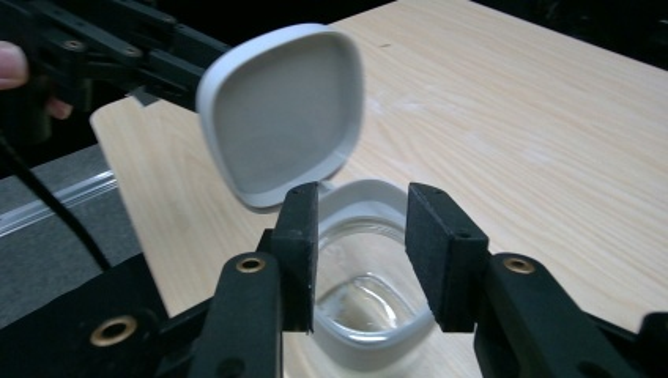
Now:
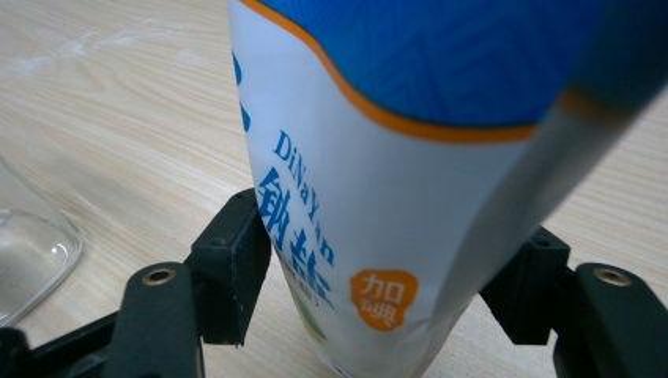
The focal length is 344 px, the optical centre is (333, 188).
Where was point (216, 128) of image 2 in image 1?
[516, 236]
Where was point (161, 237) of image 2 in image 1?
hidden
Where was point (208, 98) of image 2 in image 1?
[503, 197]
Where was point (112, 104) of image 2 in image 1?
[417, 179]
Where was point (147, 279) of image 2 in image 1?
on the gripper
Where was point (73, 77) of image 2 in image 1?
[378, 139]
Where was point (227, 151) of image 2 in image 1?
hidden
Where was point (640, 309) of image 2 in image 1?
on the gripper
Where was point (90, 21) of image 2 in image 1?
[380, 78]
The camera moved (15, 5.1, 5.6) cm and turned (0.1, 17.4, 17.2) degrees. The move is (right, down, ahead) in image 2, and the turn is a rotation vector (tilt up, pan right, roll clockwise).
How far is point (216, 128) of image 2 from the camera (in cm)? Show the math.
Match in image 1: (516, 236)
Lens distortion: small
With the camera's turn undone = (516, 236) rotated by (-0.1, -17.4, -17.2) degrees = (404, 196)
Disparity in x = 404 - 216 = 188 px
Pixels from centre = 404 - 333 = 71 px
Depth = (focal length * move right - pixels from centre * move ahead) / disparity = (344 * 15 - 71 * 5.6) / 188 = (5160 - 397.6) / 188 = 4762.4 / 188 = 25.3 cm
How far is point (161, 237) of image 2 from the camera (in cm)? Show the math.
Match in image 1: hidden, so can't triangulate
Depth by eye ~ 19.1 cm
